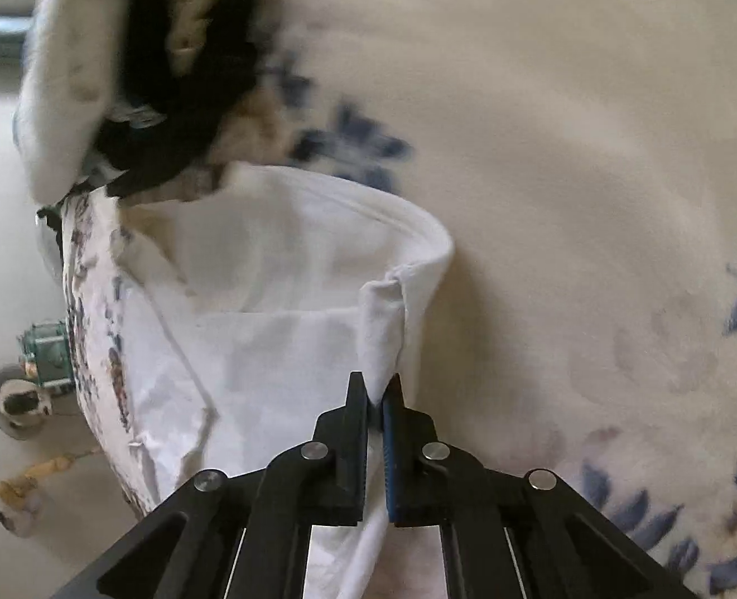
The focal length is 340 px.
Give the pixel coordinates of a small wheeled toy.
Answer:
[25,395]

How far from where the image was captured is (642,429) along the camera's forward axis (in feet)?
0.356

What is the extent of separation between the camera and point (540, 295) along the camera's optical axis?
0.433 feet

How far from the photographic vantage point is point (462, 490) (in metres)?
0.064

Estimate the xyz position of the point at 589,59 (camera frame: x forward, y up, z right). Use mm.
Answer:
(102, 109, 100)

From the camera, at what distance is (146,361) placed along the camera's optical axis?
0.278 metres

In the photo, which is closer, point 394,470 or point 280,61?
point 394,470

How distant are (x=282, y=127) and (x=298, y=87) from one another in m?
0.030

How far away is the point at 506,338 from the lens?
5.58 inches

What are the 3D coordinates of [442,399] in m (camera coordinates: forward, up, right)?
(0.161, -0.049, 0.036)

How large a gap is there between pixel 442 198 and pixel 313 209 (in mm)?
63

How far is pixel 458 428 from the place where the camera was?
15.8 cm

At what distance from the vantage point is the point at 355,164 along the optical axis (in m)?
0.173

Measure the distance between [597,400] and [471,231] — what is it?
0.314ft

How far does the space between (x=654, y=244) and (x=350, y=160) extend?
156 millimetres

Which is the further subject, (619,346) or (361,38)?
(361,38)

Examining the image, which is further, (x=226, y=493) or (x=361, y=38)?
(x=361, y=38)

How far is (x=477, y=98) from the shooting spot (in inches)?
5.23

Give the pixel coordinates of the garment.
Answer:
(276,317)
